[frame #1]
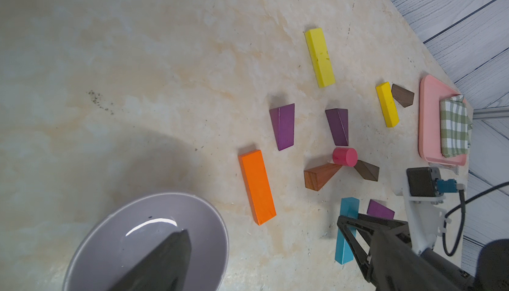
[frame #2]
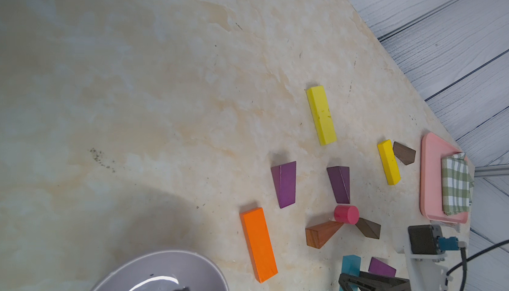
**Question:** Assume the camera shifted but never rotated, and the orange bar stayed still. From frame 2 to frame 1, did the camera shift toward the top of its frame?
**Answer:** no

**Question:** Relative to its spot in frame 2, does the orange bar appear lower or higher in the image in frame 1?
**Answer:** higher

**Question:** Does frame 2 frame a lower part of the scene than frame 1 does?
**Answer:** no

